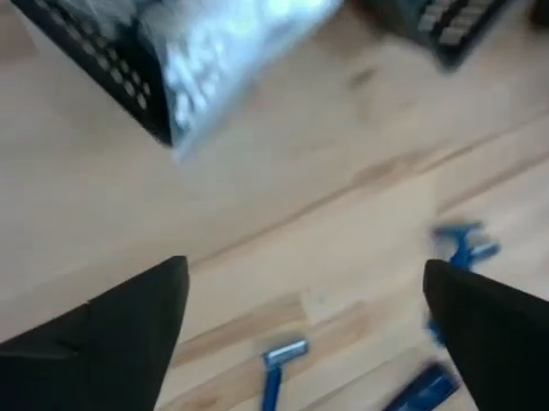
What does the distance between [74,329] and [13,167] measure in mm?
167

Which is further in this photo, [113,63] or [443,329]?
[113,63]

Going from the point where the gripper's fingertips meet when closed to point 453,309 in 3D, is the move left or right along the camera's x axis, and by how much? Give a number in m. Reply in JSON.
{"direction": "right", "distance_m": 0.035}

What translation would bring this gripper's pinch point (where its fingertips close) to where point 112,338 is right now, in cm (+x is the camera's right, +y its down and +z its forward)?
(-4.0, 0.4, -4.2)

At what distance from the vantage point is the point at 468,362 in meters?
0.086

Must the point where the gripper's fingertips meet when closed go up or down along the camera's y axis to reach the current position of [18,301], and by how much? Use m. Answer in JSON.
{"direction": "down", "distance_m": 0.037}

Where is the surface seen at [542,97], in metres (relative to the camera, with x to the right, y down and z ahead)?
(0.216, -0.087, 0.295)

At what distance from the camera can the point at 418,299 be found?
13.16 inches

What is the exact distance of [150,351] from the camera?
3.23 inches

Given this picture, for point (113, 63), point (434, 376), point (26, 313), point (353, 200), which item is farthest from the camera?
point (434, 376)

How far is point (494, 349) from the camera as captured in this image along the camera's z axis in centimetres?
7.7

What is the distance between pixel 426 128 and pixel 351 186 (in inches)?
2.73

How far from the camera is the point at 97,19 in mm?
158

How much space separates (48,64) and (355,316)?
0.914 feet

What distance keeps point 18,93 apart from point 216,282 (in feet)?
0.520

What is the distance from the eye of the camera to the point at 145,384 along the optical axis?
80 mm

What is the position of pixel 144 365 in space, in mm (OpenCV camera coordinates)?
(-28, 35, 79)

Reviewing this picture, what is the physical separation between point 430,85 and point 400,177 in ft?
0.221

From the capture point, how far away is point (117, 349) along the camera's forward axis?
0.224ft

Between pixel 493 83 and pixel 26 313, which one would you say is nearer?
pixel 26 313

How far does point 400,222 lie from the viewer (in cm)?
29.3

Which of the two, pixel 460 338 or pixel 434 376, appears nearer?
pixel 460 338

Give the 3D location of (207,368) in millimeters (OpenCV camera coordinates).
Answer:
(-52, 126, 283)

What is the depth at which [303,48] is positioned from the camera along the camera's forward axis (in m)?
0.218

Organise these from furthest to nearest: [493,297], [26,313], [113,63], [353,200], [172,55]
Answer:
[353,200] → [26,313] → [113,63] → [172,55] → [493,297]

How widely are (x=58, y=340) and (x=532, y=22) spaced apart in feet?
1.084

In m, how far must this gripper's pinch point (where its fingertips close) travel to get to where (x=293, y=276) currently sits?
0.172
